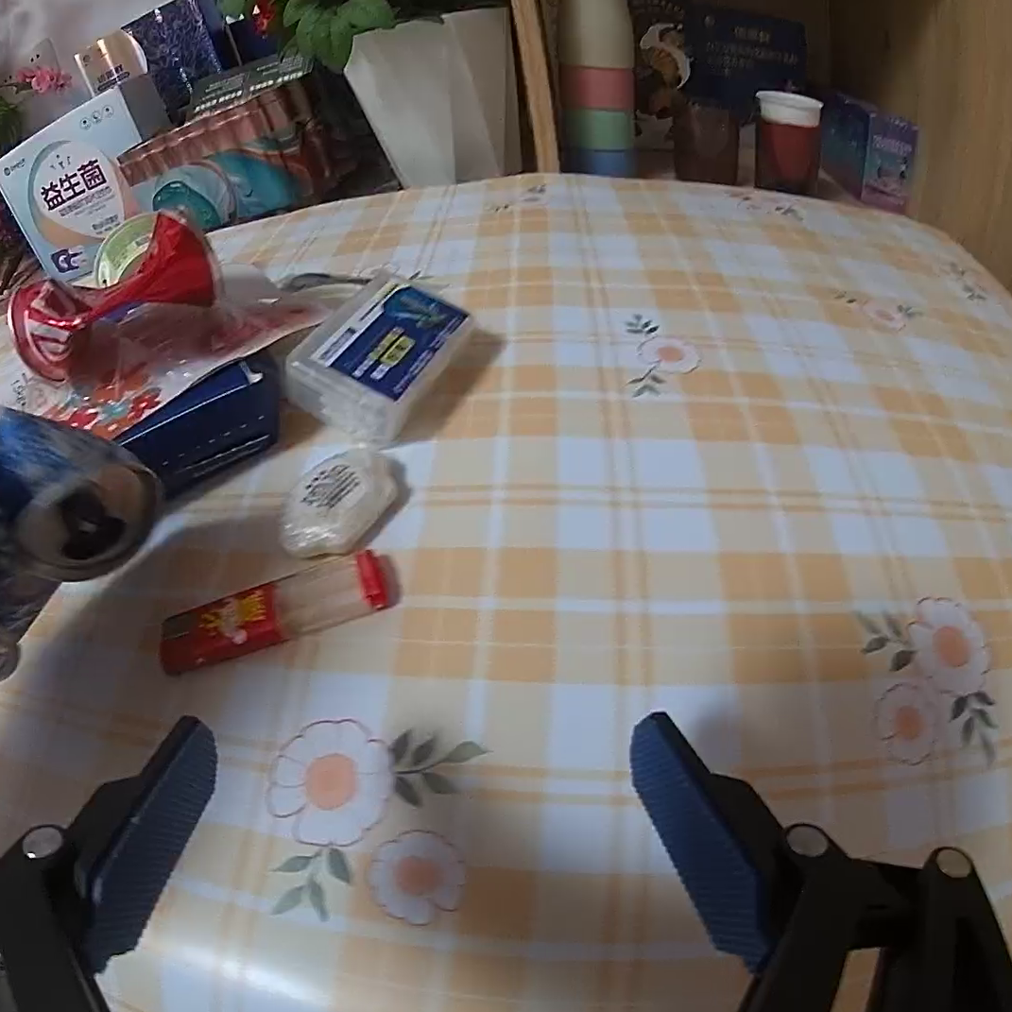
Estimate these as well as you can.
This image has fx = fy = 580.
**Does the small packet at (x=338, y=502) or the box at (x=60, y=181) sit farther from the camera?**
The box is the more distant one.

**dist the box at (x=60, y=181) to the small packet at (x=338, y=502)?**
Best guess: 72.2 cm.

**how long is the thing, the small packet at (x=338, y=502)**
Roughly 5.0 cm at its longest.

